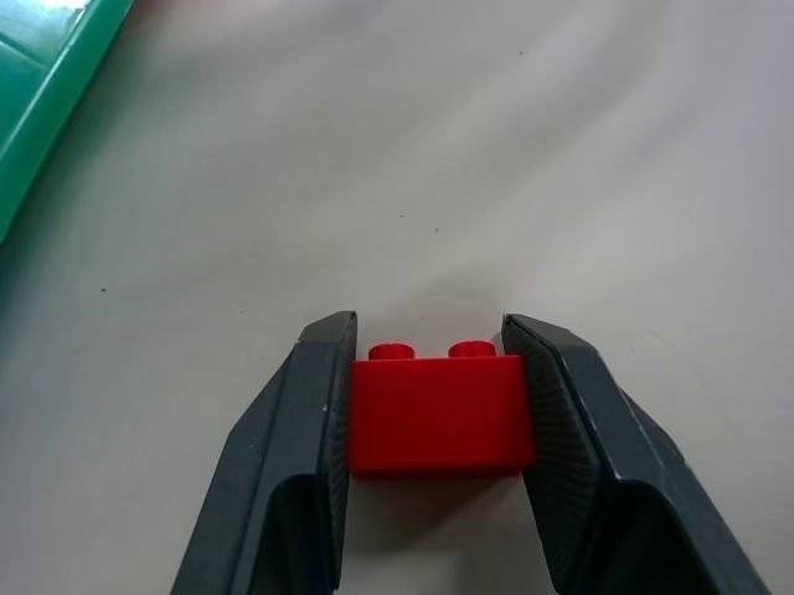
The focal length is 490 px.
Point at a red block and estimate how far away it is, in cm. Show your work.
Location: (442, 412)
Endpoints: (441, 357), (441, 477)
Span in pixels = 477 - 357 = 120 px
Actual span ≈ 2.2 cm
Distance = focal length · actual span / span in pixels = 490 · 2.2 / 120 = 9.0 cm
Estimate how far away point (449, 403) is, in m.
0.089
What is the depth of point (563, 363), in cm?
7.8
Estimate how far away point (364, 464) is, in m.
0.086
